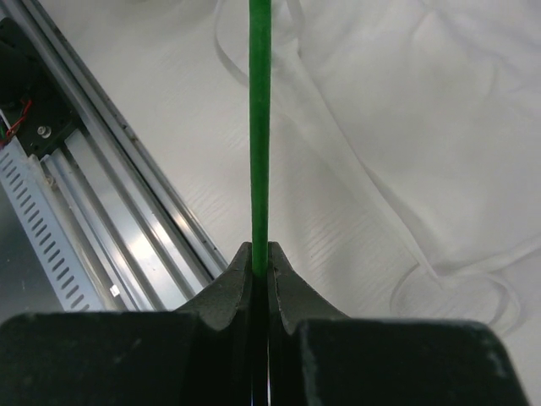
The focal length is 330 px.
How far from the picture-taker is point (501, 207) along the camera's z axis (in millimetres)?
222

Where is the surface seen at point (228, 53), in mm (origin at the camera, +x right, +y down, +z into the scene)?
(-39, -143, 310)

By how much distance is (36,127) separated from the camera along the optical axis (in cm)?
35.3

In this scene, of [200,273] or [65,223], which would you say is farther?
[65,223]

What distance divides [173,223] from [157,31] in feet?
0.671

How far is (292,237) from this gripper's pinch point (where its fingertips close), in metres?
0.115

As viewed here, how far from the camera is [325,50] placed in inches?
11.05

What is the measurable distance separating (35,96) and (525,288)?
48.1 centimetres

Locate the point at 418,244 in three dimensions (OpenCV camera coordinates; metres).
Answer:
(0.104, 0.027, 0.232)

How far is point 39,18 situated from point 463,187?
503 millimetres

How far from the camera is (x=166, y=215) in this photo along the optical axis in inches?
11.86

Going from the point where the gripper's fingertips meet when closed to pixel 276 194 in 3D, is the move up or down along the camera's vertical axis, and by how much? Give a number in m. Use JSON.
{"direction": "up", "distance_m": 0.029}

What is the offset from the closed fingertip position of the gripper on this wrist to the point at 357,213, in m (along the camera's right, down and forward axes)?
(0.070, -0.014, 0.101)

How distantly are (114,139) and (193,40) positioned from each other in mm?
128

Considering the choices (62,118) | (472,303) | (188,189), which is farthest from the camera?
(62,118)

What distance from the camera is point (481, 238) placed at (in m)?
0.222

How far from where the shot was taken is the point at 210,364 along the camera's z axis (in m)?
0.037

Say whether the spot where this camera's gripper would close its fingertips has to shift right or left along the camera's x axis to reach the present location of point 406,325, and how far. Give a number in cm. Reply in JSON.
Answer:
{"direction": "right", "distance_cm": 1.8}

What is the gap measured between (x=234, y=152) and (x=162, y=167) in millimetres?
73

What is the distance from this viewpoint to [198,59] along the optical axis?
1.049 feet

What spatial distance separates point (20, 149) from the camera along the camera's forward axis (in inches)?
14.34

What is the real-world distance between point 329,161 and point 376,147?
1.46 inches

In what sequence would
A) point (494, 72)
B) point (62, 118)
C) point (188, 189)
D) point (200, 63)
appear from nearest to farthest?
point (494, 72) → point (188, 189) → point (200, 63) → point (62, 118)

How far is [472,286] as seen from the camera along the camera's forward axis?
0.219 metres

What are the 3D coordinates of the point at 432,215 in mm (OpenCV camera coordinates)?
(115, 7, 234)

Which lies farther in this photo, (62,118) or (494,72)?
(62,118)

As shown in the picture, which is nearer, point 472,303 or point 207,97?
point 472,303
